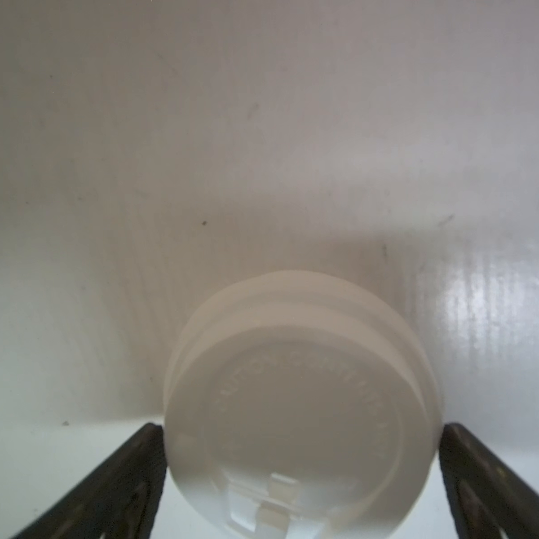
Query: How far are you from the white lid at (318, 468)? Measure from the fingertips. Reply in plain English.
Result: Straight-line range from the fingertips to the white lid at (318, 468): 0.7 inches.
